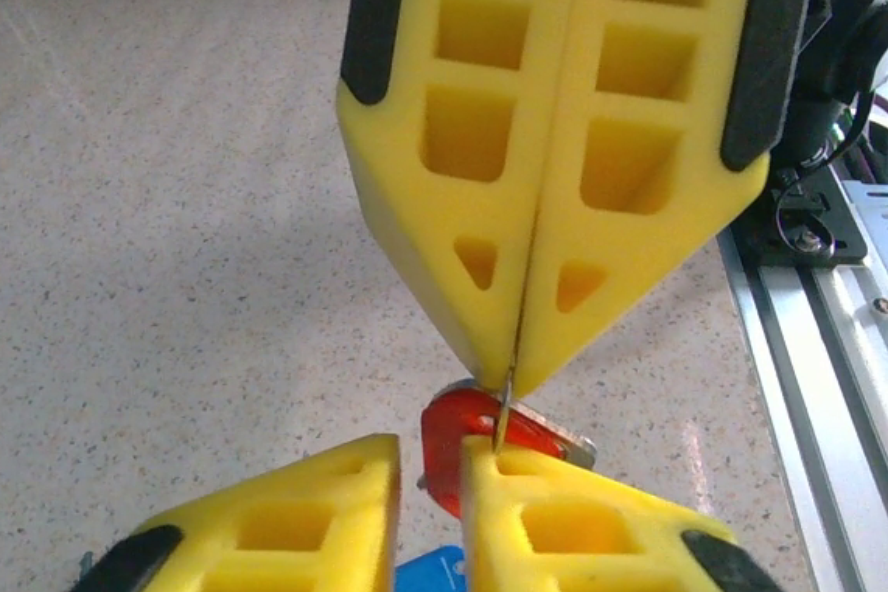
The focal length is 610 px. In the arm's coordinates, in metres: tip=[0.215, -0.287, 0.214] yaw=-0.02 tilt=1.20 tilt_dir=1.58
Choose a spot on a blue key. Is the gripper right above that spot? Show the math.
Blue key: at (425, 589)
Where the gripper would land: (429, 466)
Offset right in the image ≈ -0.016 m
Offset up in the image ≈ 0.025 m, ignoring height (the point only appears below the landing spot because of the viewpoint)
Image right, in the arm's axes = (cos(yaw), sin(yaw)) = (cos(-0.02), sin(-0.02)) = (1.000, -0.020)
Image up, in the arm's axes = (-sin(yaw), cos(yaw)) = (0.020, 1.000)
Move = offset right · image right + offset up · image up = -0.016 · (1.000, -0.020) + 0.025 · (0.020, 1.000) = (-0.015, 0.025) m
New position = tip + move = (0.215, -0.287) + (-0.015, 0.025) = (0.200, -0.262) m
Distance to move = √((-0.015)² + 0.025²) = 0.029 m
Lined up (within 0.02 m)? 0.029 ≥ 0.02, so no
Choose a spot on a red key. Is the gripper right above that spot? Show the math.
Red key: at (467, 429)
Where the gripper would land: (429, 466)
Offset right in the image ≈ 0.007 m
Offset up in the image ≈ 0.001 m
Image right, in the arm's axes = (cos(yaw), sin(yaw)) = (cos(-0.02), sin(-0.02)) = (1.000, -0.020)
Image up, in the arm's axes = (-sin(yaw), cos(yaw)) = (0.020, 1.000)
Move = offset right · image right + offset up · image up = 0.007 · (1.000, -0.020) + 0.001 · (0.020, 1.000) = (0.007, 0.001) m
New position = tip + move = (0.215, -0.287) + (0.007, 0.001) = (0.222, -0.286) m
Distance to move = √(0.007² + 0.001²) = 0.007 m
Lined up (within 0.02 m)? 0.007 < 0.02, so yes
